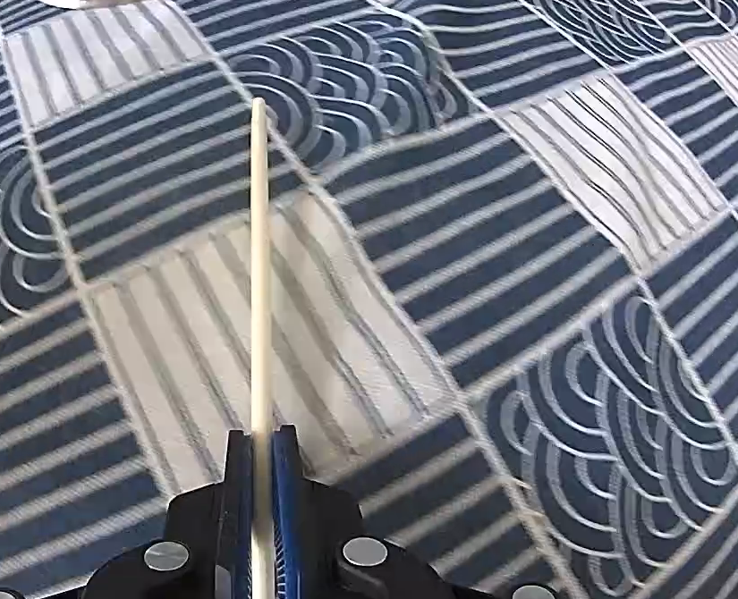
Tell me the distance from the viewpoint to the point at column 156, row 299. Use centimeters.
Looks like 14.1 centimeters.
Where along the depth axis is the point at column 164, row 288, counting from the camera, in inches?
It's roughly 5.6 inches from the lens.
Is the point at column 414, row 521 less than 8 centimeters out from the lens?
No
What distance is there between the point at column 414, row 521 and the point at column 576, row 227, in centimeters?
Roughly 10.3 centimeters in a straight line.
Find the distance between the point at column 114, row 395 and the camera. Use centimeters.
12.8 centimeters or so.
